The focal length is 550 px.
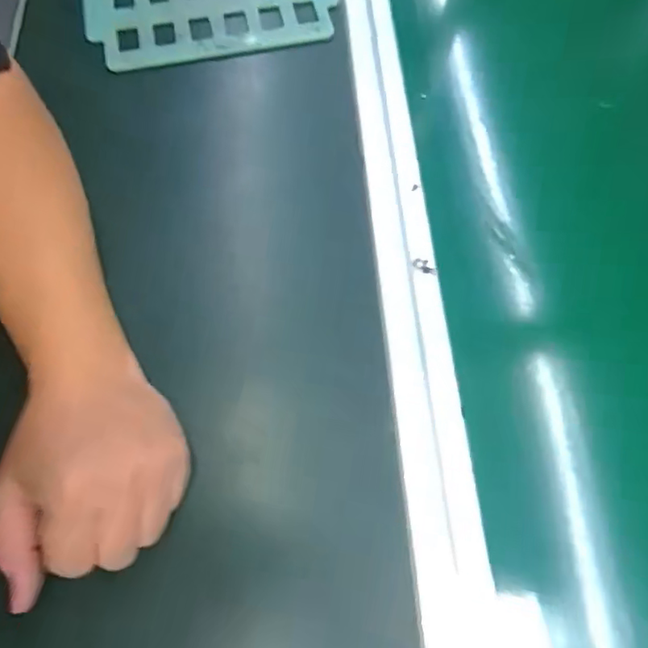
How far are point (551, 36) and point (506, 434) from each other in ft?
2.740

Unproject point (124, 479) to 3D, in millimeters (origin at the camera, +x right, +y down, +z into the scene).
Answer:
(-102, 79, 286)

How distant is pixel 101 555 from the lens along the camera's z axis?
0.924ft

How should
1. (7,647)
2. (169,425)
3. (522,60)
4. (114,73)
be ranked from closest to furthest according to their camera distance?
(169,425) < (7,647) < (114,73) < (522,60)

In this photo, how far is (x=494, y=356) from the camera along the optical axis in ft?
3.162

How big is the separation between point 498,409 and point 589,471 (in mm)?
163

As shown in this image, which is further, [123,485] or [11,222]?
[11,222]

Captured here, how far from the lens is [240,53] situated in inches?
18.67

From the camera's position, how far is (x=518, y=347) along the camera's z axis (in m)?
0.953

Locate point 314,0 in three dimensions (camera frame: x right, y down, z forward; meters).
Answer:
(-0.009, -0.301, 0.497)

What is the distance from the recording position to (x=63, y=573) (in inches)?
11.14

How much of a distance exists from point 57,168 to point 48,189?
0.062ft

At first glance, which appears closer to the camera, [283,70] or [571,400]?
[283,70]

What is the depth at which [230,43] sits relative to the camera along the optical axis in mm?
473

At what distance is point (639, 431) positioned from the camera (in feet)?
2.769

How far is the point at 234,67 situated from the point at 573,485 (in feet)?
2.571

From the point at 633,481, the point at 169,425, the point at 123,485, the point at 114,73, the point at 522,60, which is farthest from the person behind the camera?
the point at 522,60

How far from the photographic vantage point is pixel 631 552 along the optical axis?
0.821 meters

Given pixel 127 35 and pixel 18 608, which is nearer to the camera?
pixel 18 608

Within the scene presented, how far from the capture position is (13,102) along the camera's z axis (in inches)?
14.05

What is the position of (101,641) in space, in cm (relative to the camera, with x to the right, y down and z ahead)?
(-17.2, 24.4, 44.1)

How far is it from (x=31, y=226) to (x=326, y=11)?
320mm

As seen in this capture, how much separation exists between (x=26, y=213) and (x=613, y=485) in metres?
0.858
